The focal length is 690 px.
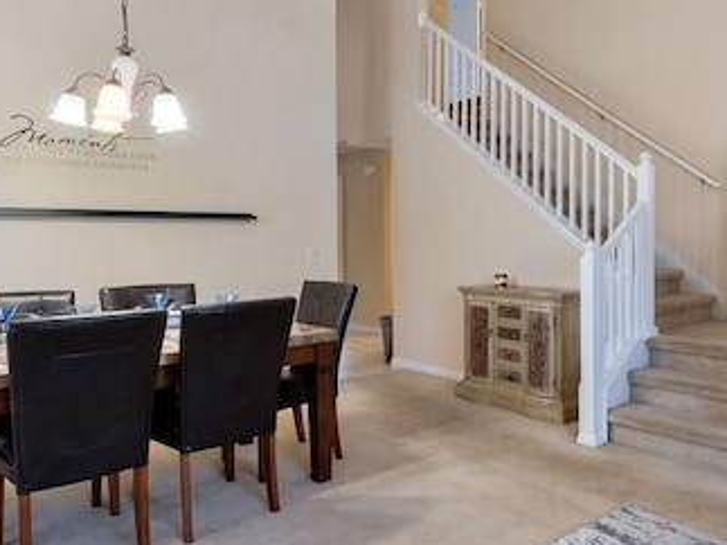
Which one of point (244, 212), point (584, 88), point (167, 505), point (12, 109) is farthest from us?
point (584, 88)

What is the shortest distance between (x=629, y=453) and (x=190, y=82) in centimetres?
372

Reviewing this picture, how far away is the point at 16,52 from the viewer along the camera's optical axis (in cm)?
426

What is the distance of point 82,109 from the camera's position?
9.77ft

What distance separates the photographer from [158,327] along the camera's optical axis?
2663 millimetres

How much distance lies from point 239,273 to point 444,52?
2.66m

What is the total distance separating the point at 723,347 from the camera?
3968mm

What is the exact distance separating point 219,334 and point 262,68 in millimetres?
2753

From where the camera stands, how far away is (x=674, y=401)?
4.05 metres

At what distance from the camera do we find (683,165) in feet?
17.1

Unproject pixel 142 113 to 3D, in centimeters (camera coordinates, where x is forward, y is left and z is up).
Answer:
(471, 146, 107)

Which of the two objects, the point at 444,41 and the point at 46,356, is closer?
the point at 46,356

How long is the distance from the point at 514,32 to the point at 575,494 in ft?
15.6

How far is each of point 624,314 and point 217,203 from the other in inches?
113

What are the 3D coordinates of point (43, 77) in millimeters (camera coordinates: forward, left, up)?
(4347, 1941, 1201)

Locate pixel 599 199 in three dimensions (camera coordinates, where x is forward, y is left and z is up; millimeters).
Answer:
(4995, -1773, 551)

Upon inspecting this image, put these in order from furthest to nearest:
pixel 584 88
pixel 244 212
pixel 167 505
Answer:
pixel 584 88
pixel 244 212
pixel 167 505

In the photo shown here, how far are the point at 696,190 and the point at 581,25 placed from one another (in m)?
1.85

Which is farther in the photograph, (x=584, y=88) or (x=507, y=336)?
(x=584, y=88)

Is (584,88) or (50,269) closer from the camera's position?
(50,269)

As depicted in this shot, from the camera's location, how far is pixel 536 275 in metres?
5.09

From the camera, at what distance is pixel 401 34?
247 inches

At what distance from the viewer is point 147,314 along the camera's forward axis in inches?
103
